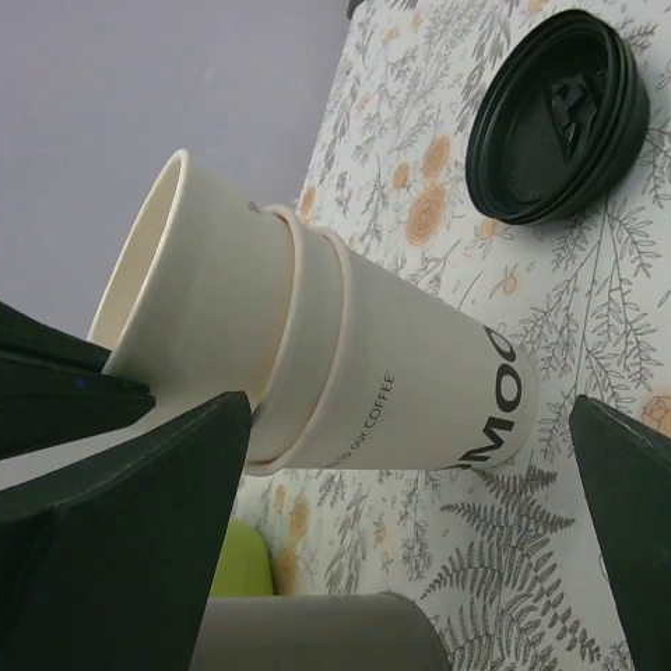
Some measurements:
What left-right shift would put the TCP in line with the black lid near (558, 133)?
right: 0.062 meters
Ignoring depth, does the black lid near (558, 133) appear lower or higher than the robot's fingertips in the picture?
higher
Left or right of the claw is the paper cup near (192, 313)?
left
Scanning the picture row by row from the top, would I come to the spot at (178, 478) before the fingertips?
no
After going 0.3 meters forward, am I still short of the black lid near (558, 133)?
no
